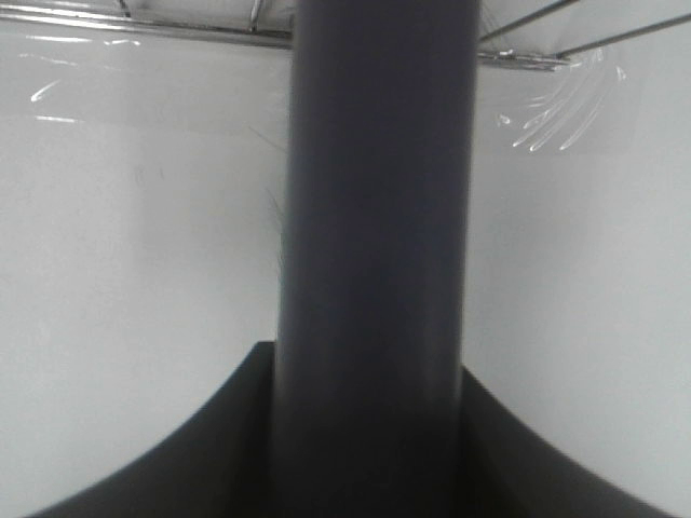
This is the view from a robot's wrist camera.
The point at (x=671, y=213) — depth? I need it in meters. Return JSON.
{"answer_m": 0.239}
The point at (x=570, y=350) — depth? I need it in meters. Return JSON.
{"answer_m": 0.243}
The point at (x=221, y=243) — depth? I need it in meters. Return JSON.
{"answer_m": 0.200}
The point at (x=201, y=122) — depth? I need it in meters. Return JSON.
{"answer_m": 0.190}
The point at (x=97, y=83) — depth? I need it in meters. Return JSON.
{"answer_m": 0.181}
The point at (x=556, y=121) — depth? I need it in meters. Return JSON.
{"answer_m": 0.219}
